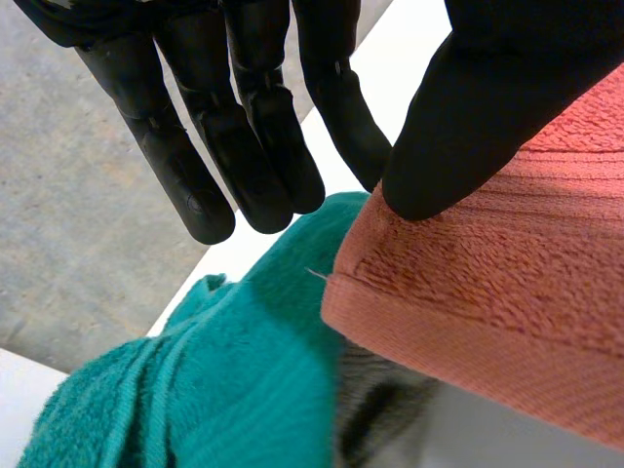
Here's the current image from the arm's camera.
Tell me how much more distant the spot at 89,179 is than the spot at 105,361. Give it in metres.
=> 0.309 m
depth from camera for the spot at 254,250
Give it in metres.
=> 0.425 m
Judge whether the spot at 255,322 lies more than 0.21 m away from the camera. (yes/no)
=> No
